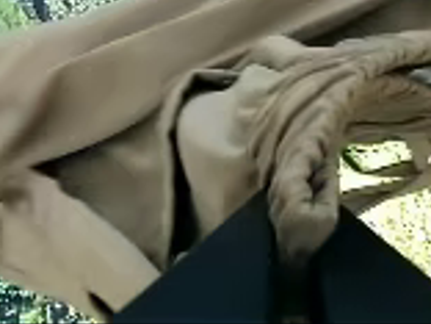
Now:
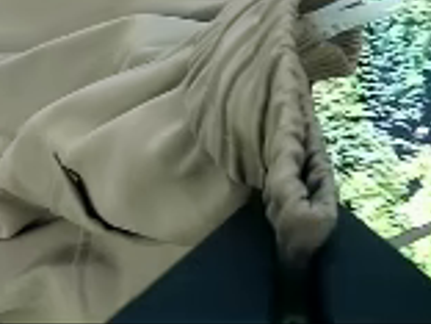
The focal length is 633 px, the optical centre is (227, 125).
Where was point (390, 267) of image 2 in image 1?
on the gripper
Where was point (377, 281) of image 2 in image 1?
on the gripper
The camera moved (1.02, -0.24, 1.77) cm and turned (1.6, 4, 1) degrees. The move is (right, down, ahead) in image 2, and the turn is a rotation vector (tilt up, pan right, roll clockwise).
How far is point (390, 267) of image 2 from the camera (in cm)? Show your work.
Same point in image 1: it moves with the camera, so can't triangulate
Estimated depth ≈ 11.7 cm
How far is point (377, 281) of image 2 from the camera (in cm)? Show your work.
Same point in image 1: it moves with the camera, so can't triangulate
Estimated depth ≈ 11.2 cm
